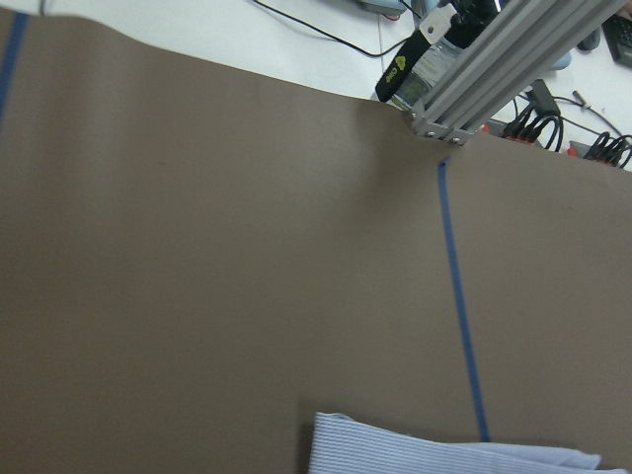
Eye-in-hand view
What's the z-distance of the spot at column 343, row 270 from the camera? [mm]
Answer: 404
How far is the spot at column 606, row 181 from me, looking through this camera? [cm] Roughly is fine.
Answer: 59
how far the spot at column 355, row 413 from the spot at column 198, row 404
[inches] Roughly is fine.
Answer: 5
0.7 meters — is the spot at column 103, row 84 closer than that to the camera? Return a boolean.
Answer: true
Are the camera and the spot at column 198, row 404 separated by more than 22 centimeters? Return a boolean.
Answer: true
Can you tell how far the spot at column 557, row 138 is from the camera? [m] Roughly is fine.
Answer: 0.72
